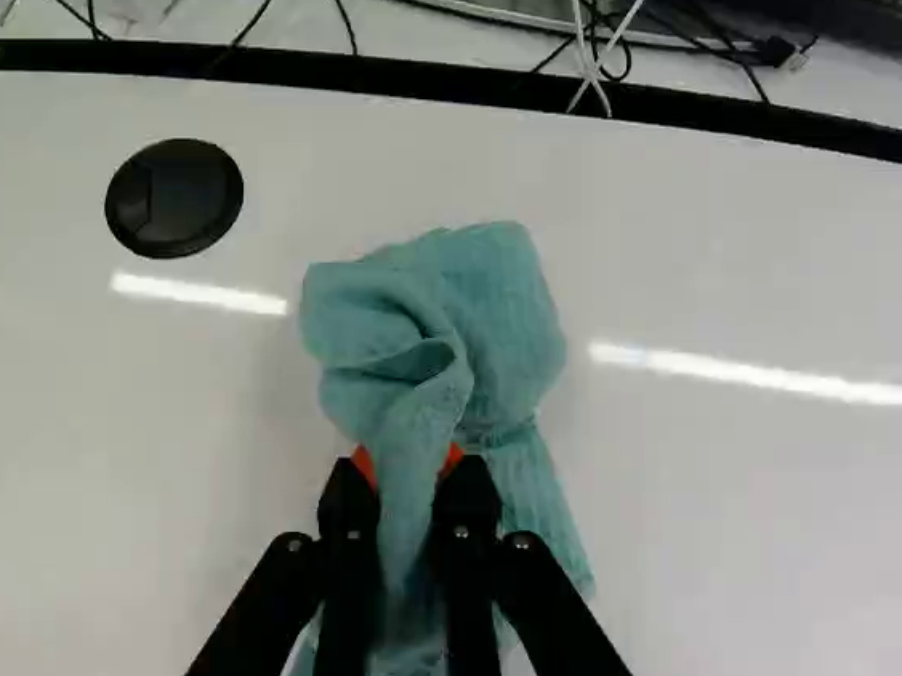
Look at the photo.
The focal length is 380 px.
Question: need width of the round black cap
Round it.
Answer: 9 centimetres

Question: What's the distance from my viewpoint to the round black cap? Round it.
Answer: 24 centimetres

